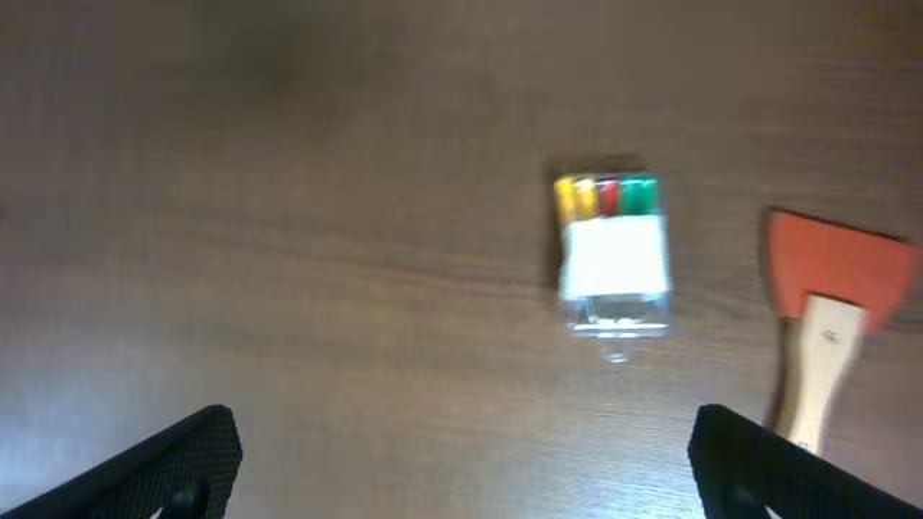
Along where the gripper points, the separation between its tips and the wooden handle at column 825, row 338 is nineteen centimetres.
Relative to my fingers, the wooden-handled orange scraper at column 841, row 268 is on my right.
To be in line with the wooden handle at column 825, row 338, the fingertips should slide twenty-four centimetres right.
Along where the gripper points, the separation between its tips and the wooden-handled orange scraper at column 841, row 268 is twenty-two centimetres.
